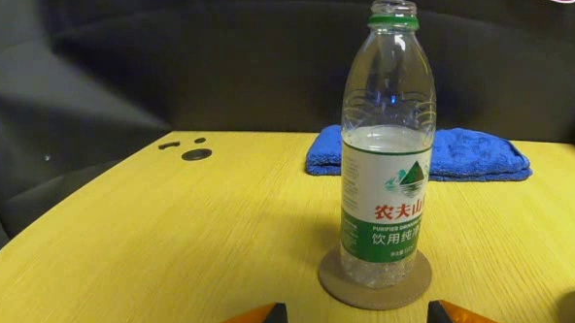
How far off is the spot at (150, 150) from whoever took this picture? Answer in centimeters. No need to be exact. Format: JSON
Answer:
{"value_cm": 56}
Give the depth of the spot at (439, 166) relative to the camera. Answer in centimeters. No need to be exact. Format: JSON
Answer:
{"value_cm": 38}
Determine the distance from the spot at (524, 283) to the spot at (511, 129). Answer in centimeters. No need to be exact. Format: JSON
Answer:
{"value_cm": 45}
Need to know how much deeper the spot at (183, 169) is than the spot at (558, 212). Answer in centimeters. No need to be exact. Format: JSON
Answer:
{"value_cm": 20}
